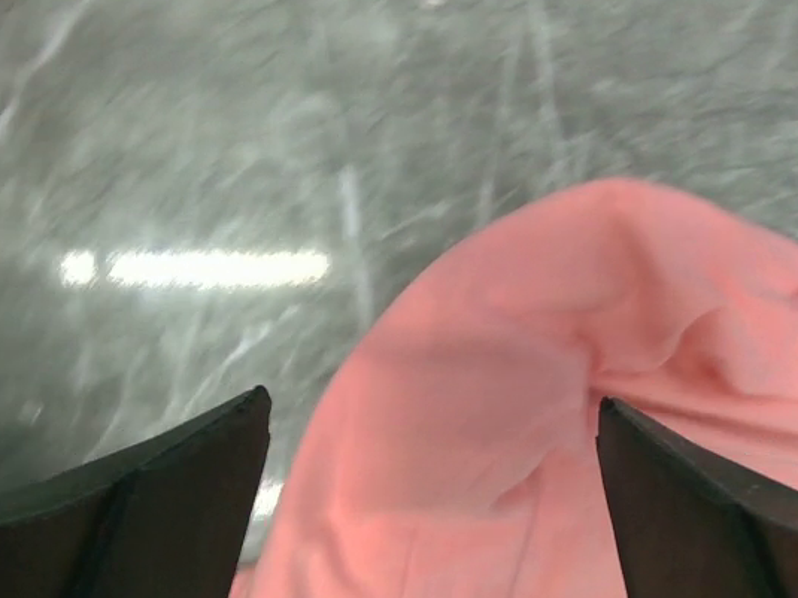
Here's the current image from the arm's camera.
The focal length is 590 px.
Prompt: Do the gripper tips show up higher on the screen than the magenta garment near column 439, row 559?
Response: Yes.

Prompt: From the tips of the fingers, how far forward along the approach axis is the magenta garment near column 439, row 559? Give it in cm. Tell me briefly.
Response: The magenta garment is 1.0 cm ahead.

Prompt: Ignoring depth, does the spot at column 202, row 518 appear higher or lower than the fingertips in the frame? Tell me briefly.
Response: The spot at column 202, row 518 is lower in the frame.

